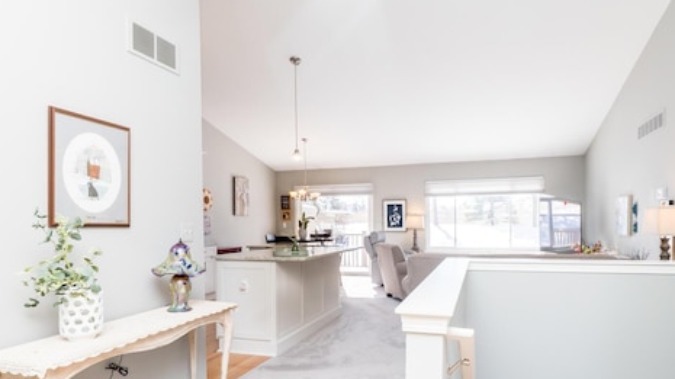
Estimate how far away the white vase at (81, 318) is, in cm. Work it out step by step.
Edges: (81, 290), (81, 339)
Actual size ≈ 21.6 cm
Size in pixels = 339 - 290 = 49 px
Focal length ≈ 390 px
Depth = focal length * actual size / size in pixels = 390 * 21.6 / 49 = 171.9 cm
